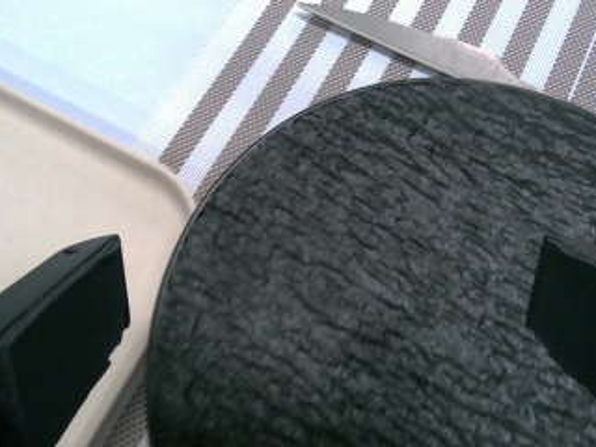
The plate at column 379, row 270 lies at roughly 15 cm from the camera.
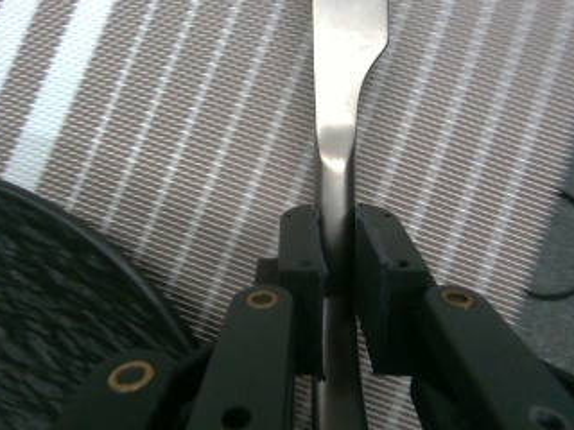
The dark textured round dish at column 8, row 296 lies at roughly 10 cm from the camera.
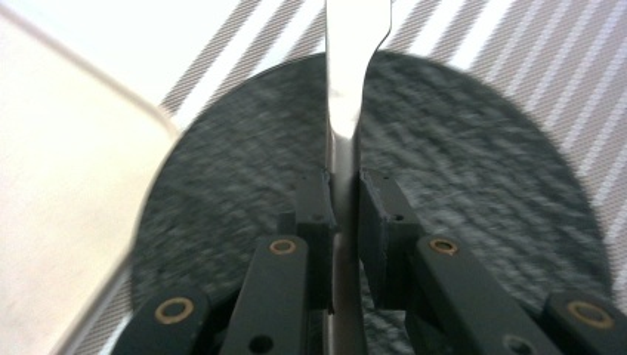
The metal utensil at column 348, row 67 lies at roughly 10 cm from the camera.
